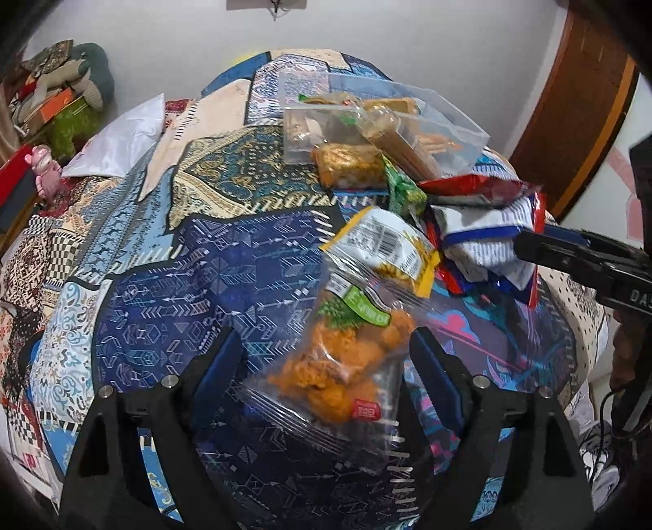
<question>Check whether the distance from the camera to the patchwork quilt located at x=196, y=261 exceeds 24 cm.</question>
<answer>No</answer>
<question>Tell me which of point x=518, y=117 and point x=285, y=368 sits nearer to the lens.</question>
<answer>point x=285, y=368</answer>
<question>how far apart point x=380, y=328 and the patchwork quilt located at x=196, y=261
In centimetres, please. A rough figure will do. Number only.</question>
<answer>14</answer>
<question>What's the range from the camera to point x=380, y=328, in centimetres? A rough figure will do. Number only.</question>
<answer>12</answer>
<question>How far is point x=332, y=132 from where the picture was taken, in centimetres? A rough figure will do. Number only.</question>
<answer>23</answer>
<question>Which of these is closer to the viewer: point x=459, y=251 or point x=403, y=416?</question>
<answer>point x=403, y=416</answer>
